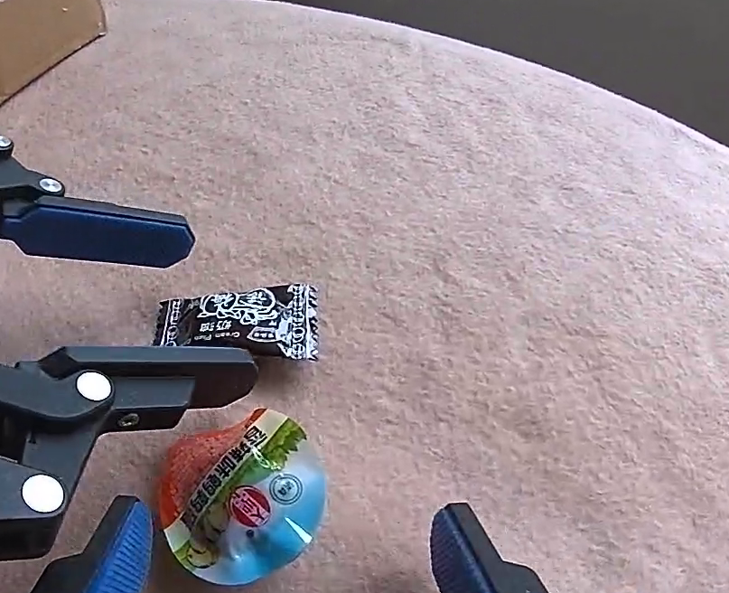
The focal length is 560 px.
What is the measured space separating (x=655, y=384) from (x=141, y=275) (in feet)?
0.58

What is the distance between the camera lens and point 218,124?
0.785 ft

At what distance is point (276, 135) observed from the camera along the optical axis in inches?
9.13

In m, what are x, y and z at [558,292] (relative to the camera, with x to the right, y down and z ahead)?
(0.066, -0.003, 0.182)

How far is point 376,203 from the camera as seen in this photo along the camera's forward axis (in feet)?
0.67

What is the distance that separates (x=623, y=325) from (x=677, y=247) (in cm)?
5.4

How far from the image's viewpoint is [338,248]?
0.19 m

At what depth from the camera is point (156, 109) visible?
0.25 meters

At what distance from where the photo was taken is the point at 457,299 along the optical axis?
178 mm

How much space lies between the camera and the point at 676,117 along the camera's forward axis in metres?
0.62

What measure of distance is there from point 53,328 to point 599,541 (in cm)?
18.0

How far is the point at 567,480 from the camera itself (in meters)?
0.14

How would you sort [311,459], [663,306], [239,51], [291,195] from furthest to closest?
[239,51] > [291,195] > [663,306] > [311,459]

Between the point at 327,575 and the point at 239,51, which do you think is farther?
the point at 239,51

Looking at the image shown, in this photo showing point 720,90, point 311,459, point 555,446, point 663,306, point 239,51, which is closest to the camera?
point 311,459

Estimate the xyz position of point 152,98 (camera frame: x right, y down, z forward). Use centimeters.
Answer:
(-10.4, -10.4, 25.7)

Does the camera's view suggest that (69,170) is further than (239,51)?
No

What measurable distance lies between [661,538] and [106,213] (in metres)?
0.18

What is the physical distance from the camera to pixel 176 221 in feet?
0.53

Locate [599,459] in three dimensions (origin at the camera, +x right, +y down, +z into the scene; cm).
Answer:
(6.8, 4.4, 14.5)

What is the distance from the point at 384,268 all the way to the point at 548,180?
86 millimetres

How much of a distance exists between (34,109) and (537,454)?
29.7 cm

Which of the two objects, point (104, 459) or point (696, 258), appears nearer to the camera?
point (104, 459)
